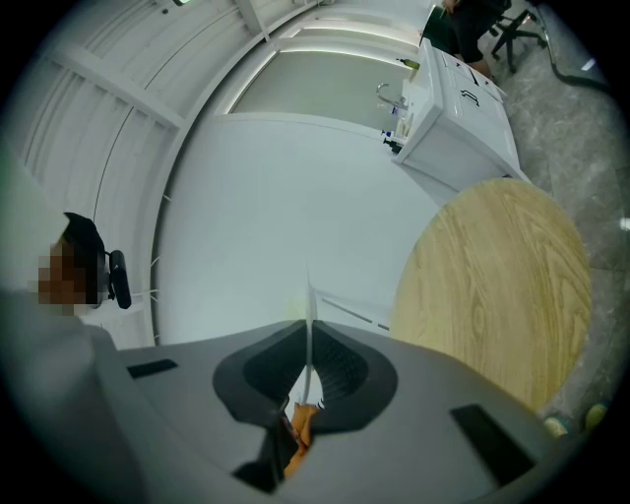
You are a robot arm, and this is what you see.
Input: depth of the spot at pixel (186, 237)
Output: 41.2 in.
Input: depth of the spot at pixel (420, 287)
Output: 15.1 in.
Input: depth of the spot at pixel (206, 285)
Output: 40.4 in.
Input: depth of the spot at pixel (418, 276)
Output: 16.3 in.
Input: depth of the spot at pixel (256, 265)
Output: 37.6 in.
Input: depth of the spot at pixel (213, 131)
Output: 39.2 in.
